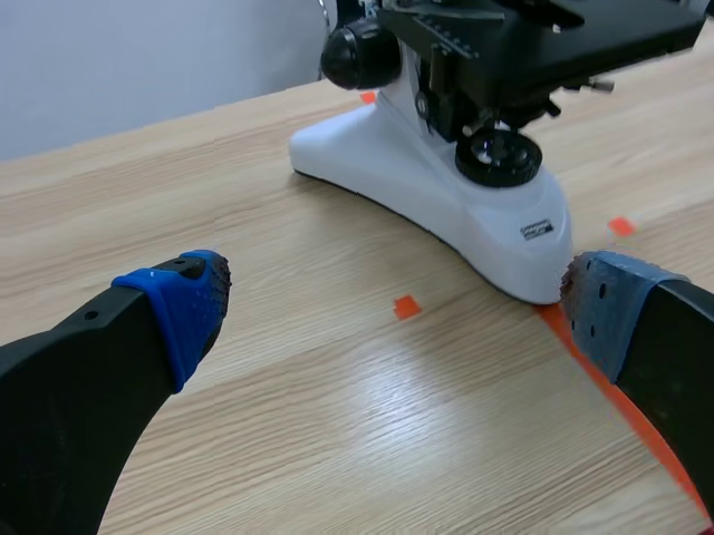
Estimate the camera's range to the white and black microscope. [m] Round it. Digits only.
0.35
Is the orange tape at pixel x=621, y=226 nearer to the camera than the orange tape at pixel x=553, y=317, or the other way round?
orange tape at pixel x=553, y=317
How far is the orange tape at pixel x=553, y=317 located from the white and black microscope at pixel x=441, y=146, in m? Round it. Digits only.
0.16
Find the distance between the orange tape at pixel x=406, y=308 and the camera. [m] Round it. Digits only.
0.35
